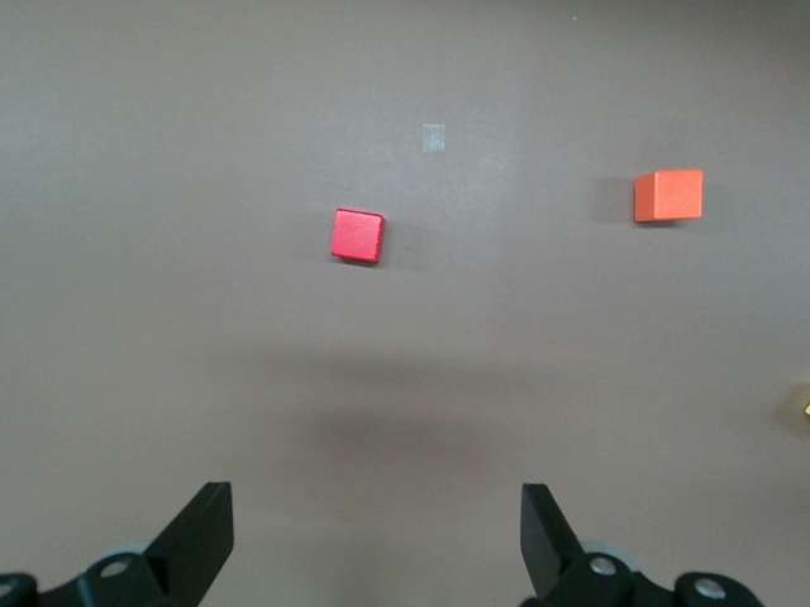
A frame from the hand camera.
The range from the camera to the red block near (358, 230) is 503 mm.
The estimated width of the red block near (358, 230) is 51 mm.
